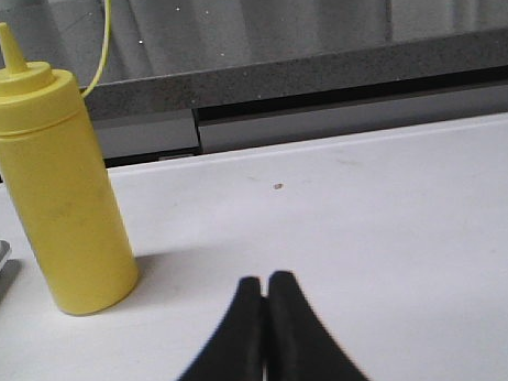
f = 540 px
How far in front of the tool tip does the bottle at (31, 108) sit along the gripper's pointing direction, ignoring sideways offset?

About 20.5 cm.

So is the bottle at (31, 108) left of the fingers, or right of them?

Left.

